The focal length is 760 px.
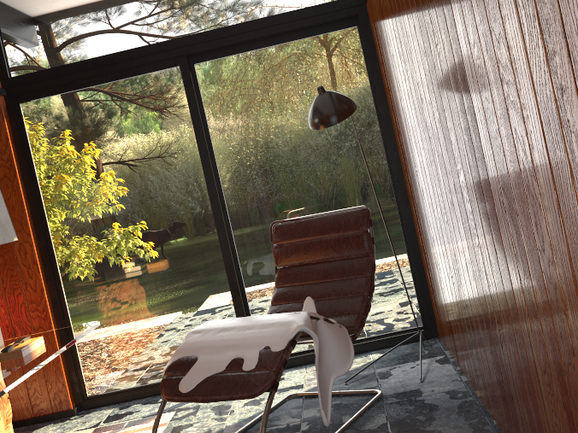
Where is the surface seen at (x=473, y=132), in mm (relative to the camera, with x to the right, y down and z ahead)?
(524, -239, 2154)

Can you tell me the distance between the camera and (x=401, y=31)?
3133 millimetres

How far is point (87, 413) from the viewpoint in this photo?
14.7 ft

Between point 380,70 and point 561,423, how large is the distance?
9.11 feet

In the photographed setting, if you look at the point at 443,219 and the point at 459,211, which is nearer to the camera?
the point at 459,211

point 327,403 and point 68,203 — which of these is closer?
point 327,403

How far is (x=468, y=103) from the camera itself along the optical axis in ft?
6.97

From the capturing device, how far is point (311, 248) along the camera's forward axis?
3882mm

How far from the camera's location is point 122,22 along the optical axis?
4393mm

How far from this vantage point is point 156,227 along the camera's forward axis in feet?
14.7

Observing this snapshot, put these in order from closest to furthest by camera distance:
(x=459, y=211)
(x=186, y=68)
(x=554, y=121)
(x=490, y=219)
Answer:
(x=554, y=121)
(x=490, y=219)
(x=459, y=211)
(x=186, y=68)

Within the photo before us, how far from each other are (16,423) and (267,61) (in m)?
2.59

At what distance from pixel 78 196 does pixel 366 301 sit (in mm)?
1909

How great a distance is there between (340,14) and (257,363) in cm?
225

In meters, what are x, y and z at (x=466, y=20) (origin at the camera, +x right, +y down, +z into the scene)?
(0.45, -0.50, 1.92)

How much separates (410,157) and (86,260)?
6.63ft

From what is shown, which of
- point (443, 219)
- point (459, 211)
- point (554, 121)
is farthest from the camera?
point (443, 219)

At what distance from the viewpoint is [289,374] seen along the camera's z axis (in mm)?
4346

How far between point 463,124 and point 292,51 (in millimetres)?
2306

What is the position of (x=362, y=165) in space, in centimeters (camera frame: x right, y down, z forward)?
(43, -30, 443)

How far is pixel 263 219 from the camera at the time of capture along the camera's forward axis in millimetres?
4485

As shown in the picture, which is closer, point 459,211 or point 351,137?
point 459,211

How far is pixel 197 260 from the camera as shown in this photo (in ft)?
14.7
